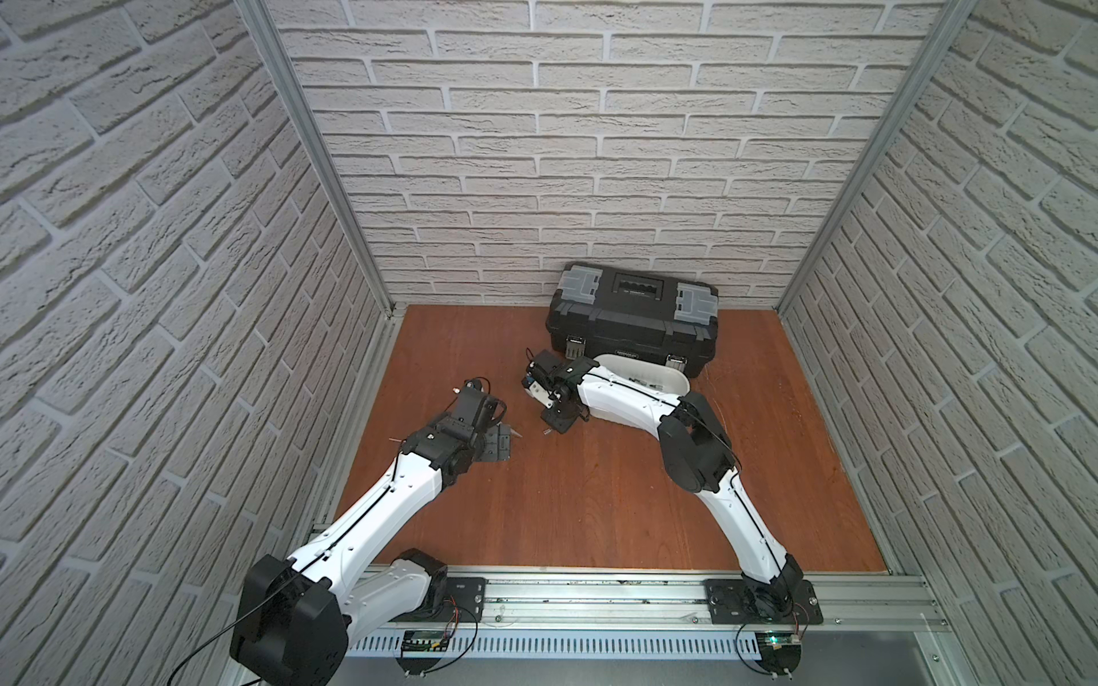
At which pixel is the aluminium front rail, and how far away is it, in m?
(378, 598), 0.534 m
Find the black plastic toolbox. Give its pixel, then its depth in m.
(595, 310), 0.978 m
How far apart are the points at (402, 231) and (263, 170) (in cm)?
34.5
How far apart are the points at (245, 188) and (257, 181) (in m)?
0.041
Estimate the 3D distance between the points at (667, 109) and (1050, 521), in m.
0.901
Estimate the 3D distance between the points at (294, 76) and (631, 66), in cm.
64.0
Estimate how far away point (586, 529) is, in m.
0.839
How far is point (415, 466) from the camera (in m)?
0.540
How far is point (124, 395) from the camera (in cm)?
51.2
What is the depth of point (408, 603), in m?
0.605
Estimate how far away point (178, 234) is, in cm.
57.4
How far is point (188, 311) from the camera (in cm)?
59.4
